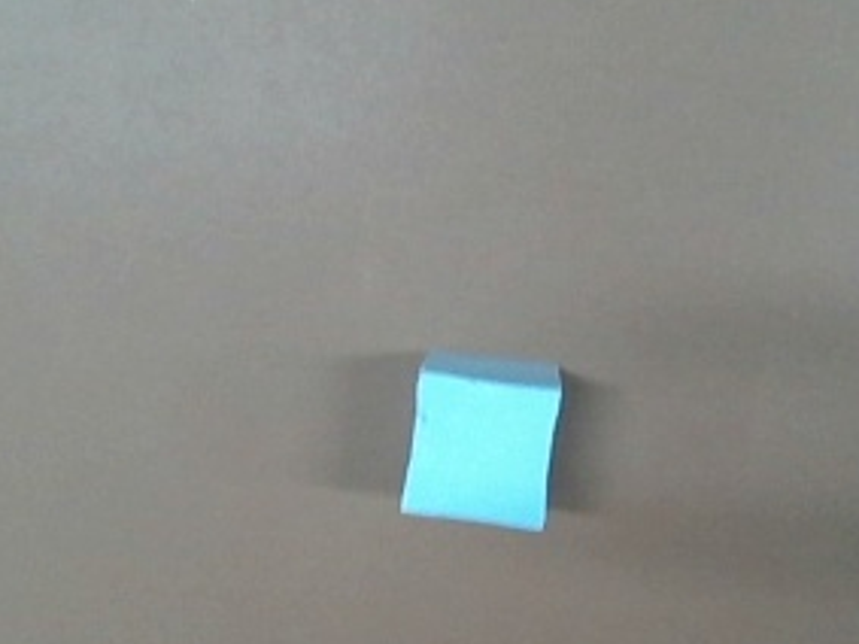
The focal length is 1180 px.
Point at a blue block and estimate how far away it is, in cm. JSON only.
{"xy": [487, 411], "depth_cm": 47.9}
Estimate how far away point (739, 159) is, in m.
0.516
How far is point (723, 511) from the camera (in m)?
0.547
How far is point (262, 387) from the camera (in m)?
0.542
